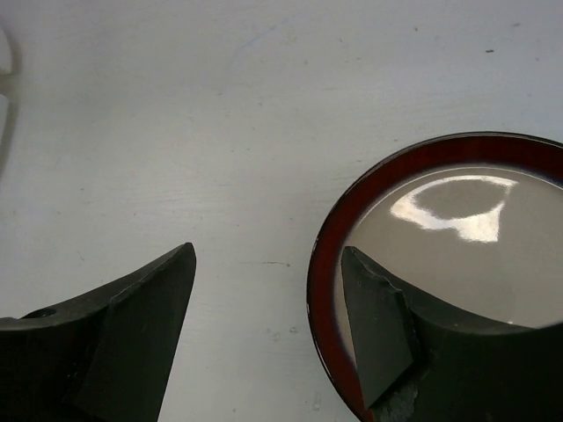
Check whether the distance from the camera to the spot at column 377, row 54 is below 7.4 in. (yes/no)
no
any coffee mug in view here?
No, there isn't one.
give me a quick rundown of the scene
Two dark gripper fingers come up from the bottom edge over a pale, slightly marked surface. A round, shiny item with a dark red rim and a light center sits on the right, partly cut off by the frame. Bits of something white show at the upper left edge.
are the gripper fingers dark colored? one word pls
Yes
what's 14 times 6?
14 times 6 is 84.
Tell me if the spot at column 537, row 379 is farther away than the spot at column 223, row 314. (yes/no)
no
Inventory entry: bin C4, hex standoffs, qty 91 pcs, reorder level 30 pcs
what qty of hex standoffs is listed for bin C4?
The entry lists 91 pcs of hex standoffs.
